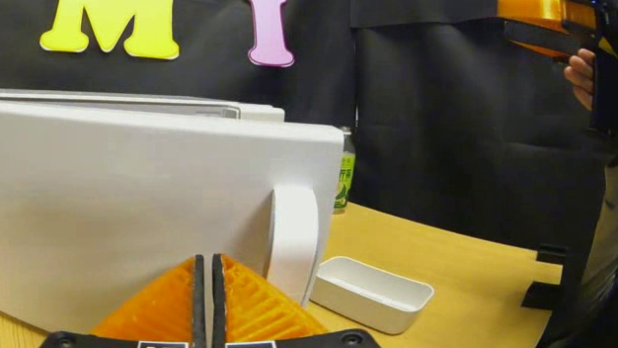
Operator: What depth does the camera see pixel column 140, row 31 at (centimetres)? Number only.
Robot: 57.3
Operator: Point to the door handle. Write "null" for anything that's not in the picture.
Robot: column 295, row 242
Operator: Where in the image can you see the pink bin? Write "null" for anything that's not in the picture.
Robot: null
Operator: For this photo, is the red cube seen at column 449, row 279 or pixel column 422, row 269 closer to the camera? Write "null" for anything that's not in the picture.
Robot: null
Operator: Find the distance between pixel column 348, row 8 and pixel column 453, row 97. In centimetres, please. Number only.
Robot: 53.9
